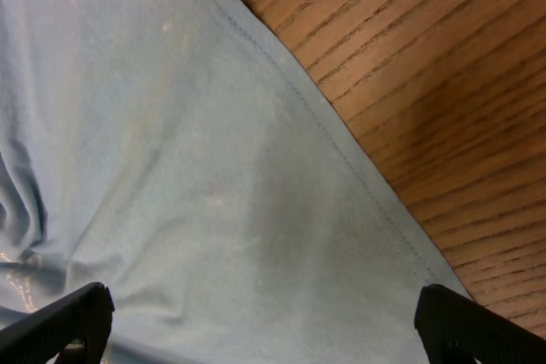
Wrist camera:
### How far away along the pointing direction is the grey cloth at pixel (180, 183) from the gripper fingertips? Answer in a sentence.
The gripper's remaining advance to be level with the grey cloth at pixel (180, 183) is 10.4 centimeters.

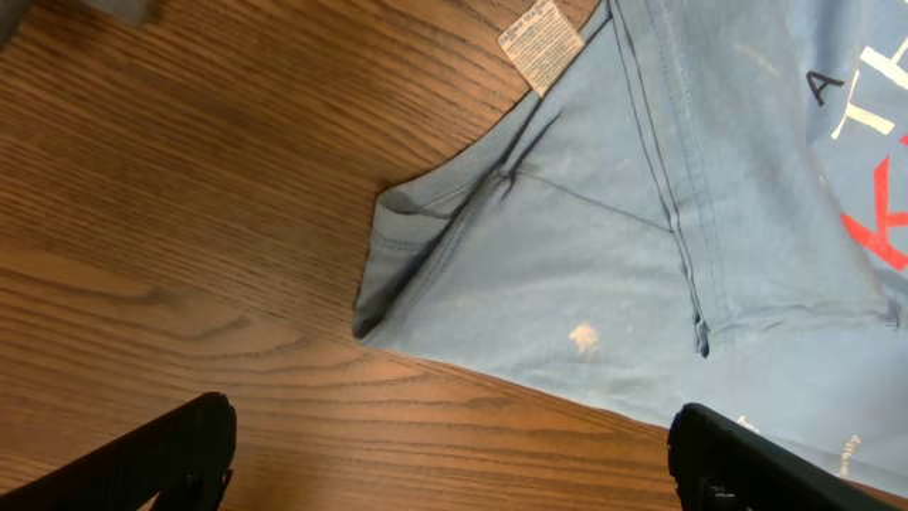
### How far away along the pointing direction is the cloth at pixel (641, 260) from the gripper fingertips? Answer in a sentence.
The gripper's remaining advance to be level with the cloth at pixel (641, 260) is 12.8 centimeters.

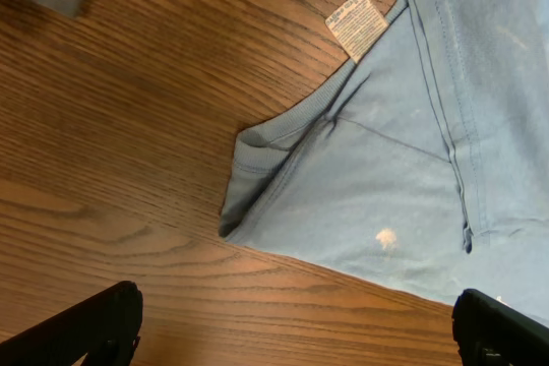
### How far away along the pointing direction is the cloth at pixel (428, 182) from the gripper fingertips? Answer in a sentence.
The gripper's remaining advance to be level with the cloth at pixel (428, 182) is 12.7 centimeters.

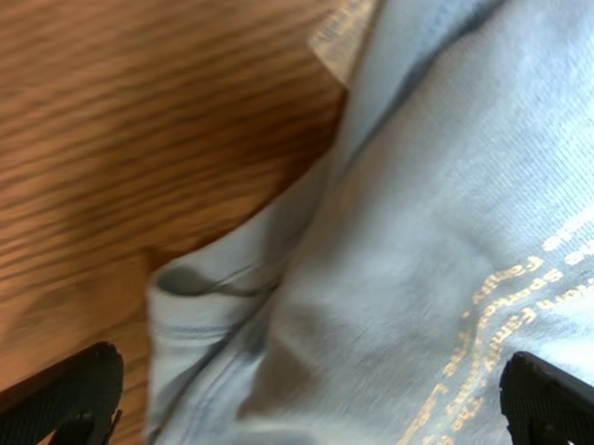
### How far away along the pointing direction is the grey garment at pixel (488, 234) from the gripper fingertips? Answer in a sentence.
The gripper's remaining advance to be level with the grey garment at pixel (488, 234) is 2.7 centimeters.

